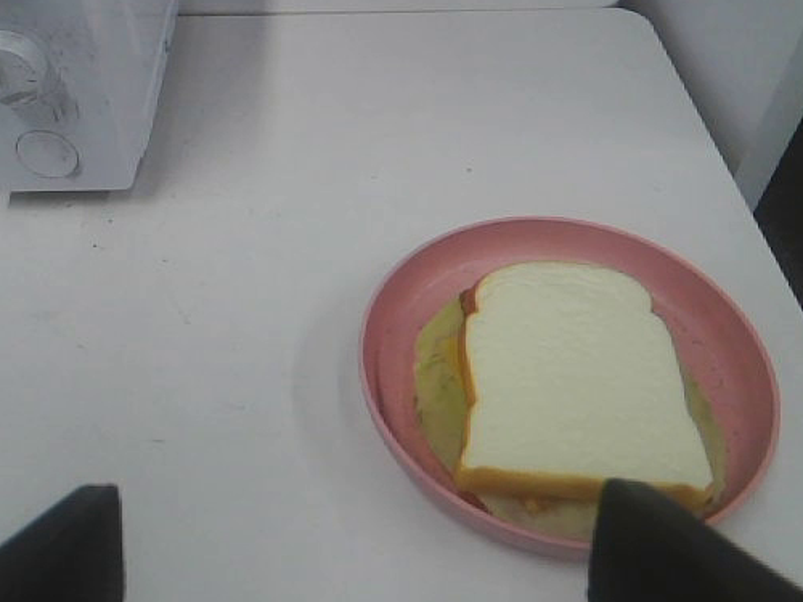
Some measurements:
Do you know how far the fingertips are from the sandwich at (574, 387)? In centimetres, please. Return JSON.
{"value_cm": 26.9}

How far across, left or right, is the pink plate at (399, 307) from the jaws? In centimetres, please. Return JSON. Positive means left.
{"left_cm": -3.0}

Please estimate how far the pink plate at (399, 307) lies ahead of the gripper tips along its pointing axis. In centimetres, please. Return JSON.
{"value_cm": 31.9}

